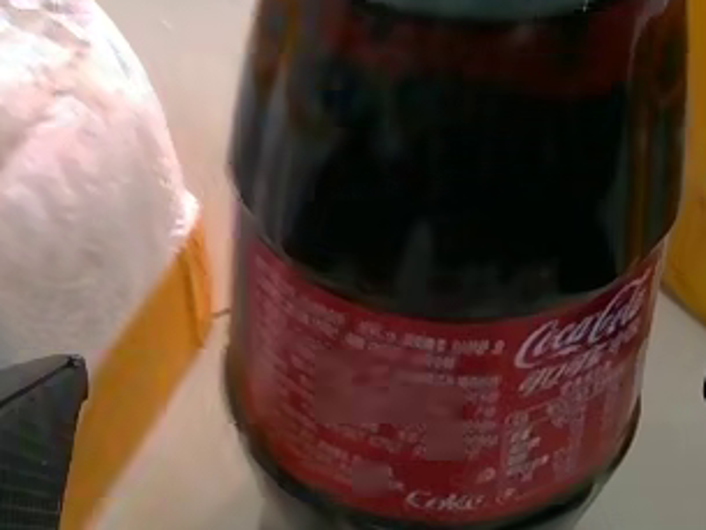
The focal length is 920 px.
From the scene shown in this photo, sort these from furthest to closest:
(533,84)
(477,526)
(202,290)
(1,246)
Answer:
1. (202,290)
2. (1,246)
3. (477,526)
4. (533,84)

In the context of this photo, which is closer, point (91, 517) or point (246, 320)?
point (246, 320)

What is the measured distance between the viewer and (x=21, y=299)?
14.4 centimetres

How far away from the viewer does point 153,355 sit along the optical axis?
18.4 cm

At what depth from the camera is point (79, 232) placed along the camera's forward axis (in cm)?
15.6

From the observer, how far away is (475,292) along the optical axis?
8.4 centimetres

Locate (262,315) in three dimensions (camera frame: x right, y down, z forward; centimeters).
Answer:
(-1.0, 0.5, 9.6)

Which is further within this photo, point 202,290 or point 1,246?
point 202,290

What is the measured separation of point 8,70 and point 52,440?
0.072m

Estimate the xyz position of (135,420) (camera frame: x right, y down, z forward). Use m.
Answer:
(-0.045, 0.032, 0.185)

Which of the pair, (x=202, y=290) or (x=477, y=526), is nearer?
(x=477, y=526)

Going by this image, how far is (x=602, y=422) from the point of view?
0.333 ft

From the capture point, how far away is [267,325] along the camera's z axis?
96 millimetres

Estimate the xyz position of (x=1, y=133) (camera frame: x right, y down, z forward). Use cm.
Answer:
(-5.4, -2.0, 13.9)

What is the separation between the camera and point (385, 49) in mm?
78

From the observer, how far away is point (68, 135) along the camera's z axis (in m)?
0.151

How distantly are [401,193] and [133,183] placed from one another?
0.097m

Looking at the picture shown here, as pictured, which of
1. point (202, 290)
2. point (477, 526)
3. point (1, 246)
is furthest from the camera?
point (202, 290)

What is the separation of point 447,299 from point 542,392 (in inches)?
0.63

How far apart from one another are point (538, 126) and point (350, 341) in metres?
0.027

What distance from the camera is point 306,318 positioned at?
0.091 metres

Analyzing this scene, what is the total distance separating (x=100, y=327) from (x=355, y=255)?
90 millimetres

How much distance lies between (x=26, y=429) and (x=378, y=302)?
0.036 m
